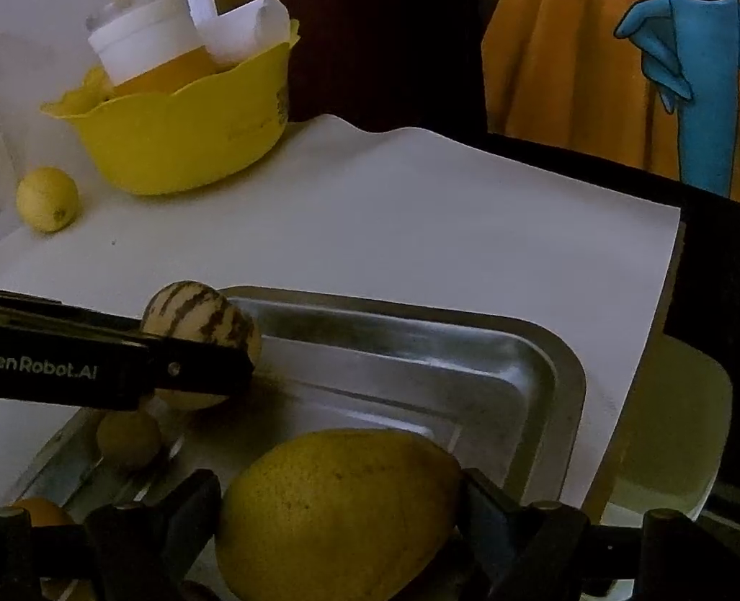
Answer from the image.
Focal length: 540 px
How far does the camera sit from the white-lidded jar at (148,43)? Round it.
The depth of the white-lidded jar at (148,43) is 34 cm.

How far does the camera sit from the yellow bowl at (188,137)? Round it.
The depth of the yellow bowl at (188,137) is 35 cm.

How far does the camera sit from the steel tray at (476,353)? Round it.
The depth of the steel tray at (476,353) is 21 cm.

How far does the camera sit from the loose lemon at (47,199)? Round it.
The depth of the loose lemon at (47,199) is 38 cm.

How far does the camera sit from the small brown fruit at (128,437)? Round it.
The depth of the small brown fruit at (128,437) is 20 cm.

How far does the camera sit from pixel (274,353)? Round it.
The depth of pixel (274,353) is 25 cm.

